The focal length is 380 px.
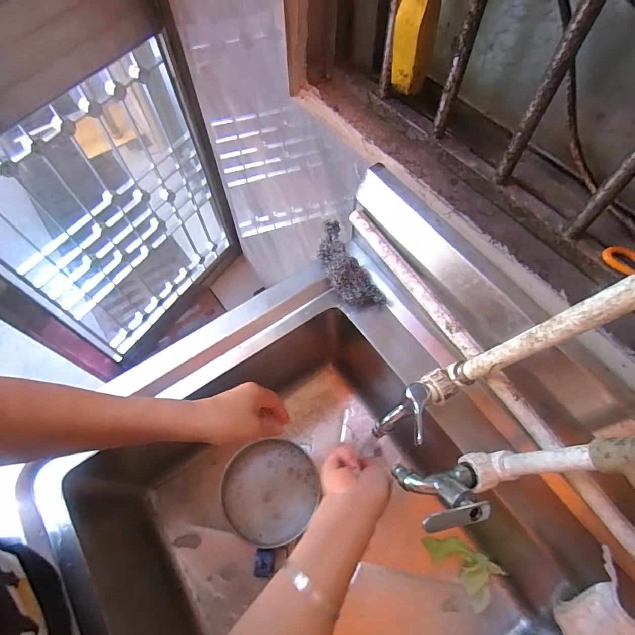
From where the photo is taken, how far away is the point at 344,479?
1.371 ft

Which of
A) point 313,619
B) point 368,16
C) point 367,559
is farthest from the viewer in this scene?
point 367,559

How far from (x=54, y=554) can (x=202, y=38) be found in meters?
1.00

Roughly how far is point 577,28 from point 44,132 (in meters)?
0.86

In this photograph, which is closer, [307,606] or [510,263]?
[307,606]

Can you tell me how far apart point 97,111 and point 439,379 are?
84.8 cm

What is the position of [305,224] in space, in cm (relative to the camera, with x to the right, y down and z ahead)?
(-4.9, -36.8, 151.5)

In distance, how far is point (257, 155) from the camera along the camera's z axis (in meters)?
1.19

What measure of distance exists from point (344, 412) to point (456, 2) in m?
0.62

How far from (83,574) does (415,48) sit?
699 mm

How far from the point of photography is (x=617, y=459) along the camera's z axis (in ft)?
0.96

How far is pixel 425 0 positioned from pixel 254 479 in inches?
26.19

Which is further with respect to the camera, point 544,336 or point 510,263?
point 510,263

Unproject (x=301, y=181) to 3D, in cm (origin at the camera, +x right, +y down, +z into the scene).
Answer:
(-5.8, -47.7, 133.9)

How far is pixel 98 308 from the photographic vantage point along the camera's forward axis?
131.2 cm

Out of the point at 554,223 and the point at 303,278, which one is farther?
the point at 303,278

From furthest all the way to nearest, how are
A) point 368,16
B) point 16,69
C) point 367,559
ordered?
1. point 16,69
2. point 367,559
3. point 368,16

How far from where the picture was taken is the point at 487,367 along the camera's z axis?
0.38m

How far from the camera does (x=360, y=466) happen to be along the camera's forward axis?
45.0 centimetres

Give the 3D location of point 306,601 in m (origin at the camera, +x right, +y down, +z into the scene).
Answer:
(-0.009, 0.234, 0.315)

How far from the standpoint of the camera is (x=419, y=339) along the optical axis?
51.9 cm

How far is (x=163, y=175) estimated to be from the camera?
3.404ft

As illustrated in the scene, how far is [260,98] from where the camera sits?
1.04 meters
